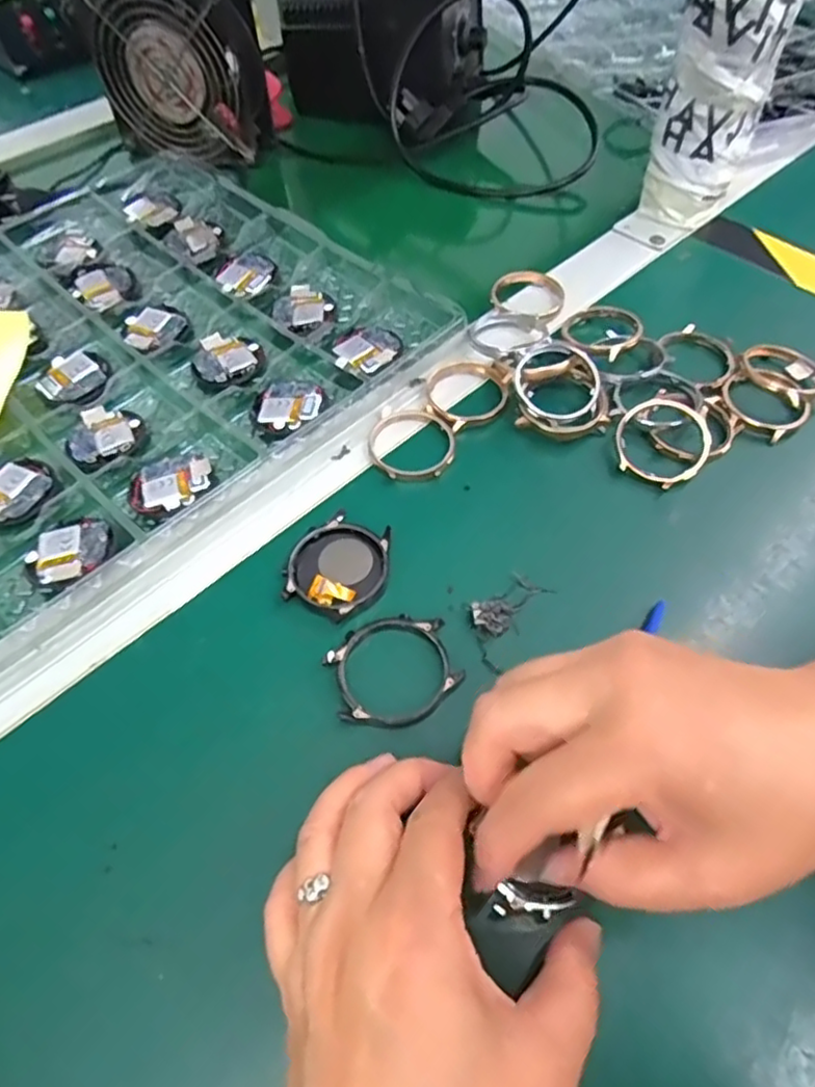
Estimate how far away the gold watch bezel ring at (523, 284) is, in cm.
40.9
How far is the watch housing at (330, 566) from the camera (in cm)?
30.2
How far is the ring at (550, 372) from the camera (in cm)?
35.2
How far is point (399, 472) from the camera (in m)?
0.343
